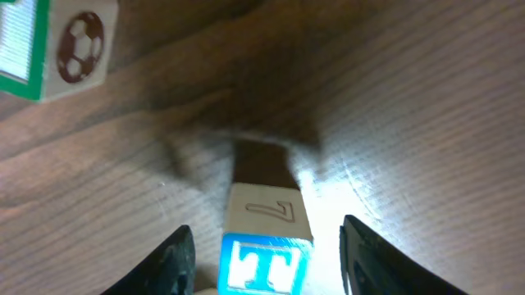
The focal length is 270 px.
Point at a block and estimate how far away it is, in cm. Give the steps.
Location: (267, 247)
Edge pixels: (223, 238), (312, 246)
Size in the image = sqrt((312 - 223)^2 + (246 - 238)^2) = 89 px
Real size ≈ 2.9 cm
Distance from the camera = focal length * real size / size in the image = 270 * 2.9 / 89 = 8.8 cm
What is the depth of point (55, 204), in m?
0.12
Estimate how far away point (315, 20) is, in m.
0.09
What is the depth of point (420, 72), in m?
0.10
